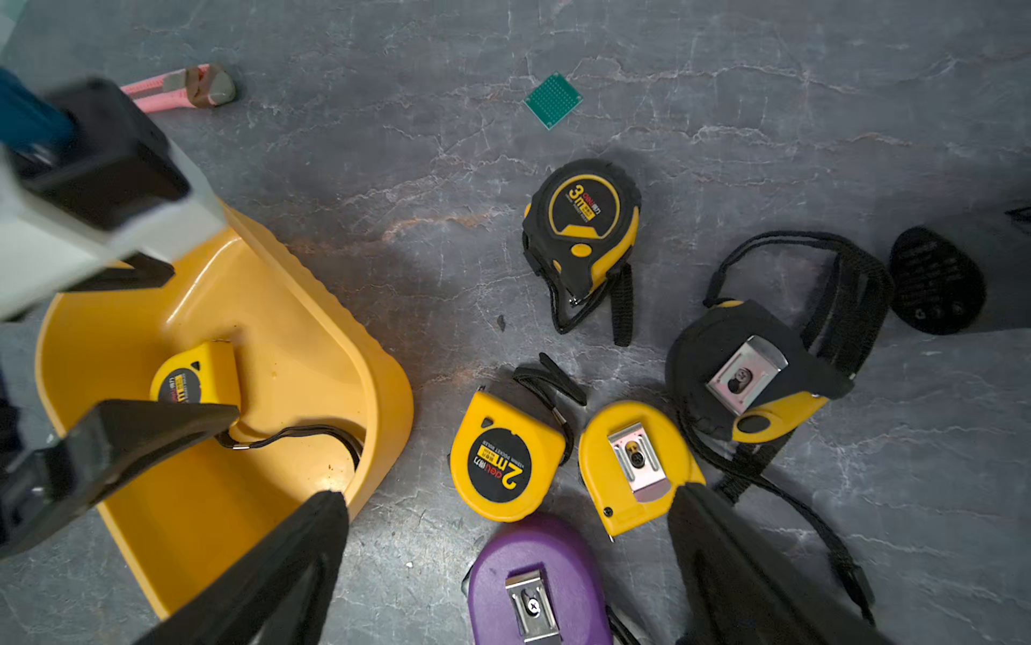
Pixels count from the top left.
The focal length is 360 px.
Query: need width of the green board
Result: About 3.1 cm.
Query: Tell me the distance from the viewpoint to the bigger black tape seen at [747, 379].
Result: About 17.0 cm.
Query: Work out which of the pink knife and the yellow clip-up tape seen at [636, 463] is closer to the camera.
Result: The yellow clip-up tape.
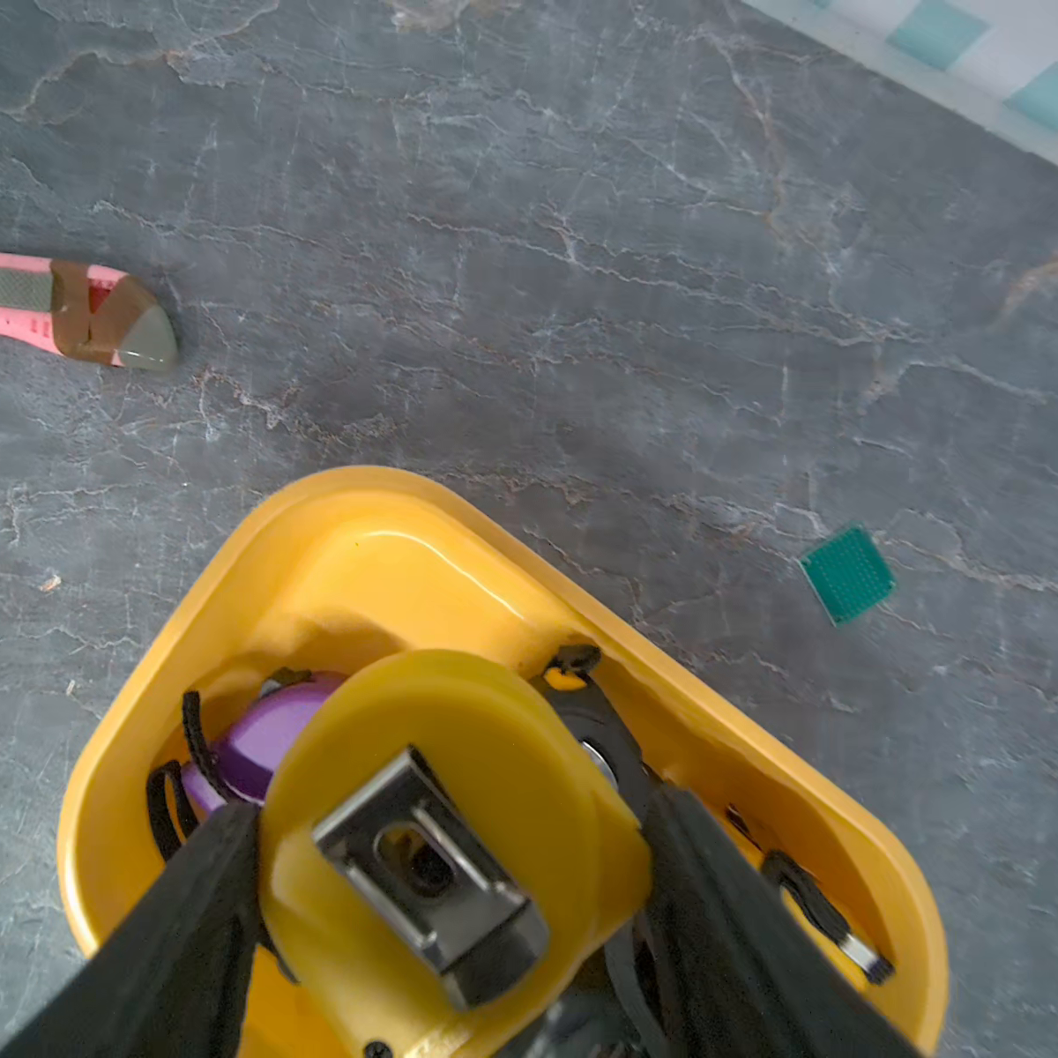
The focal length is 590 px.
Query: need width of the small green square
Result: About 3.1 cm.
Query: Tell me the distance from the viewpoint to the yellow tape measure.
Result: About 9.0 cm.
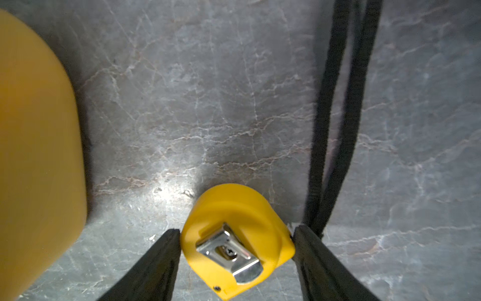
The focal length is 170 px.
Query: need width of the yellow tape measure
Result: About 5.2 cm.
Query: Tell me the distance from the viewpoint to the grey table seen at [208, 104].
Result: About 9.2 cm.
